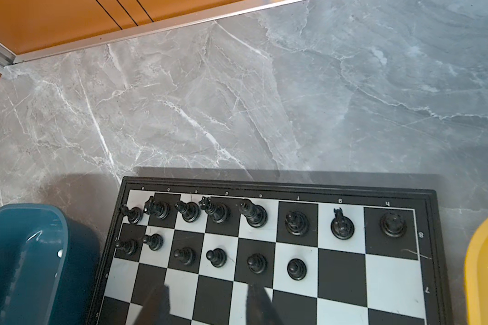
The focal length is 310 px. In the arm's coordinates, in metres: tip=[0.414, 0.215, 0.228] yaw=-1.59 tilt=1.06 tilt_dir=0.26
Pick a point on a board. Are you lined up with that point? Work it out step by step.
Board: pixel (364, 314)
Going straight down, the gripper lands at: (307, 307)
Gap right in the picture ≈ 0.041 m
Gap up in the picture ≈ -0.004 m
Picture right, in the arm's axes = (cos(yaw), sin(yaw)) = (cos(-1.59), sin(-1.59)) = (-0.019, -1.000)
Picture up, in the arm's axes = (-sin(yaw), cos(yaw)) = (1.000, -0.019)
Move = gap right * picture right + gap up * picture up = 0.041 * (-0.019, -1.000) + (-0.004) * (1.000, -0.019) = (-0.005, -0.041) m
New position = tip + move = (0.414, 0.215) + (-0.005, -0.041) = (0.409, 0.174) m
Length of the move = sqrt((-0.005)^2 + (-0.041)^2) = 0.041 m
Lined up (within 0.02 m)? 0.041 >= 0.02, so no
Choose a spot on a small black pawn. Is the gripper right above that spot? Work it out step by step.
Small black pawn: pixel (214, 255)
Going straight down, the gripper lands at: (307, 307)
Gap right in the picture ≈ -0.072 m
Gap up in the picture ≈ 0.040 m
Picture right, in the arm's axes = (cos(yaw), sin(yaw)) = (cos(-1.59), sin(-1.59)) = (-0.019, -1.000)
Picture up, in the arm's axes = (-sin(yaw), cos(yaw)) = (1.000, -0.019)
Move = gap right * picture right + gap up * picture up = -0.072 * (-0.019, -1.000) + 0.040 * (1.000, -0.019) = (0.041, 0.071) m
New position = tip + move = (0.414, 0.215) + (0.041, 0.071) = (0.455, 0.286) m
Length of the move = sqrt(0.041^2 + 0.071^2) = 0.082 m
Lined up (within 0.02 m)? 0.082 >= 0.02, so no
